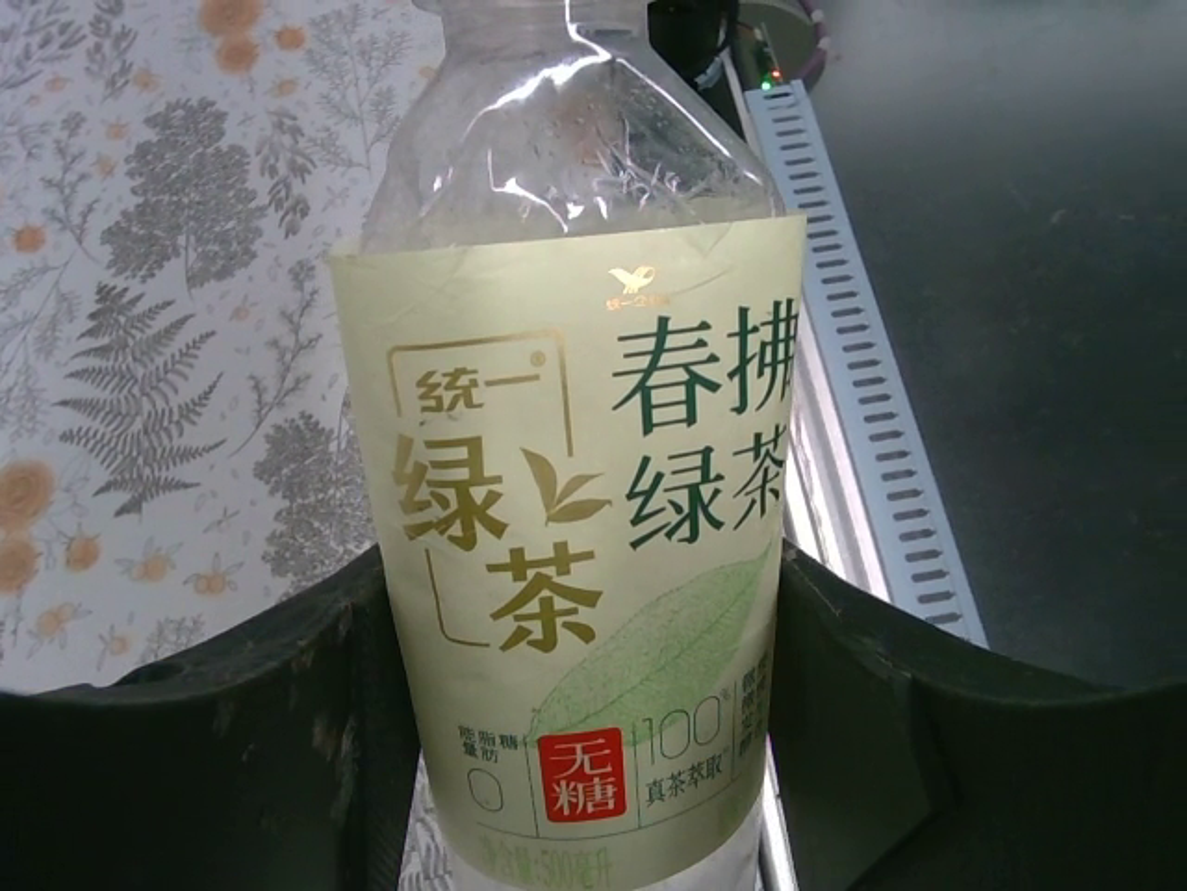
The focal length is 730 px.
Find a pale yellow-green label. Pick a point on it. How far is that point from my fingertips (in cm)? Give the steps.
Where the fingertips would meet: at (592, 538), depth: about 14.9 cm
Pale yellow-green label: at (570, 403), depth: about 8.4 cm
Forward = object depth - fingertip depth = 8.4 - 14.9 = -6.5 cm
Right of the fingertips: about -0.3 cm
Down from the fingertips: about -2.4 cm
Distance = sqrt(forward^2 + right^2 + down^2) = sqrt((-6.5)^2 + (-0.3)^2 + (-2.4)^2) = 6.9 cm
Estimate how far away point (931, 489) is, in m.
0.386
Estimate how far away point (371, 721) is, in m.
0.104
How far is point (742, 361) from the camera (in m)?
0.089
